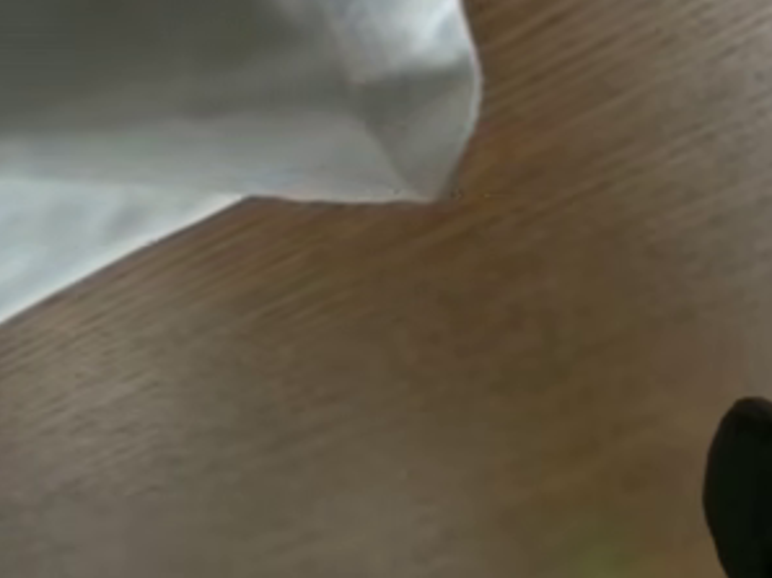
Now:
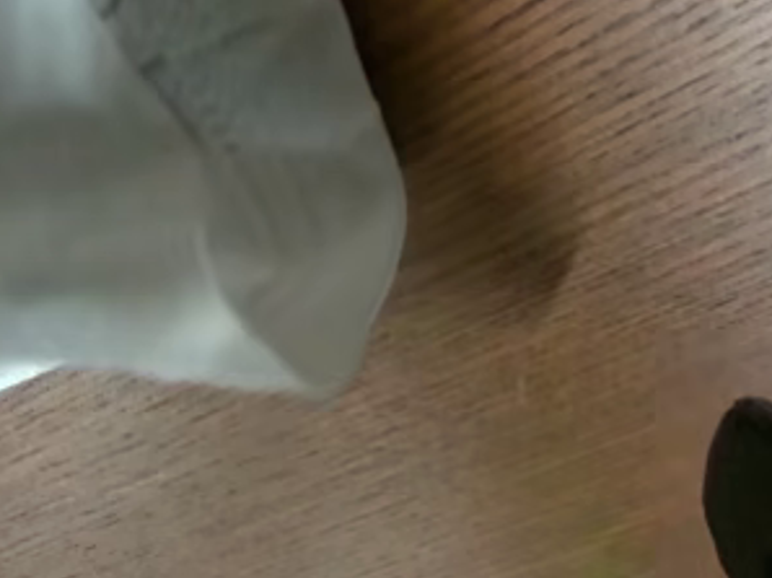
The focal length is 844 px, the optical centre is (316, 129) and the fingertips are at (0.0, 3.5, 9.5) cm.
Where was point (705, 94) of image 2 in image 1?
[670, 94]
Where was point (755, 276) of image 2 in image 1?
[712, 237]
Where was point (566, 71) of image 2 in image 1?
[567, 75]
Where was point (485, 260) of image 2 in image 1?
[505, 218]
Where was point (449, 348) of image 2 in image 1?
[476, 290]
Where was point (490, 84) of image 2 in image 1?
[512, 84]
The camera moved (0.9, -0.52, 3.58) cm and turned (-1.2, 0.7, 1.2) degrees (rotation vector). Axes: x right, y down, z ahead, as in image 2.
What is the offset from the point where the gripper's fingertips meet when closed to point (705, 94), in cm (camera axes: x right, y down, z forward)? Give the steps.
Match in image 1: (670, 94)
Lens distortion: small
With the camera's turn undone = (670, 94) rotated by (1.2, -0.7, -1.2) degrees = (657, 69)
Disparity in x = 657 - 705 = -48 px
Pixels from centre = 657 - 316 = 341 px
Depth = (focal length · move right - pixels from centre · move ahead) / disparity = (844 · 0.9 - 341 · 3.58) / (-48) = (759.6 - 1220.78) / (-48) = -461.18 / (-48) = 9.6 cm
Right of the camera = (x - centre x) · depth / focal length = (705 - 316) · 9.6 / 844 = 4.4 cm
Down from the camera = (y - centre y) · depth / focal length = (94 - 129) · 9.6 / 844 = -0.4 cm
Offset = (right, down, depth) - fingertips = (4.4, -0.4, 9.6) - (0.0, 3.5, 9.5) = (4.4, -3.9, 0.1) cm
If I closed now, would that point be between the fingertips? no
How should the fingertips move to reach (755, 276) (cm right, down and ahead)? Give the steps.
Match in image 1: (712, 237)
Lens distortion: small
With the camera's turn undone = (712, 237) rotated by (1.2, -0.7, -1.2) degrees = (701, 210)
Disparity in y = 210 - 276 = -66 px
Pixels from centre = 210 - 129 = 81 px
Depth = (focal length · move down - pixels from centre · move ahead) / disparity = (844 · (-0.52) - 81 · 3.58) / (-66) = (-438.88 - 289.98) / (-66) = -728.86 / (-66) = 11.0 cm
Right of the camera = (x - centre x) · depth / focal length = (755 - 316) · 11.0 / 844 = 5.7 cm
Down from the camera = (y - centre y) · depth / focal length = (276 - 129) · 11.0 / 844 = 1.9 cm
Offset = (right, down, depth) - fingertips = (5.7, 1.9, 11.0) - (0.0, 3.5, 9.5) = (5.7, -1.6, 1.5) cm
If I closed now, would that point be between the fingertips? no
